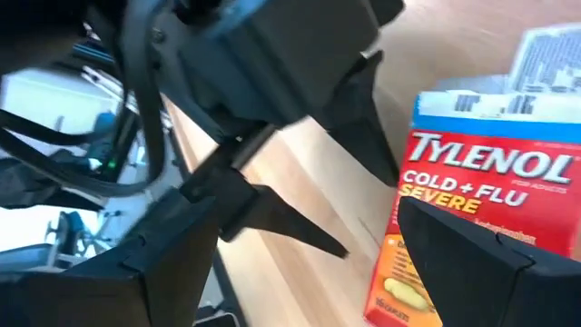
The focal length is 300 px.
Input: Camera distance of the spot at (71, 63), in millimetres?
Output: 422 mm
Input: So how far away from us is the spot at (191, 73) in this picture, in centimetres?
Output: 11 cm
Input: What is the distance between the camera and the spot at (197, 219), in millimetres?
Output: 85 mm
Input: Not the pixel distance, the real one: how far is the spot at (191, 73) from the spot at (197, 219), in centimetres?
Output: 6 cm
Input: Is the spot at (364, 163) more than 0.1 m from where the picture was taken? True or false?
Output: True
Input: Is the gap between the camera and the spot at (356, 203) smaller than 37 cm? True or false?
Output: True
